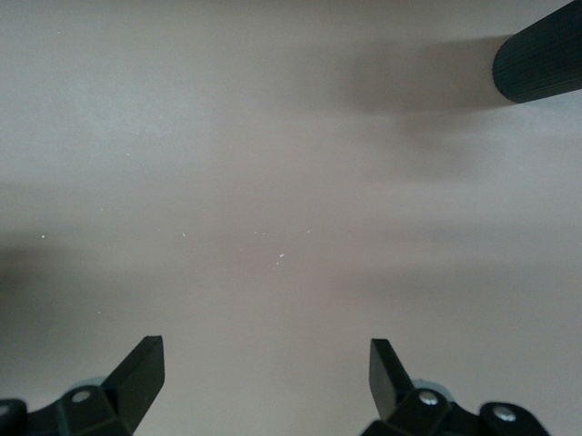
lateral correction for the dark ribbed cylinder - Right: 29.5 centimeters.
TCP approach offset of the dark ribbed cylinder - 25.9 centimeters.
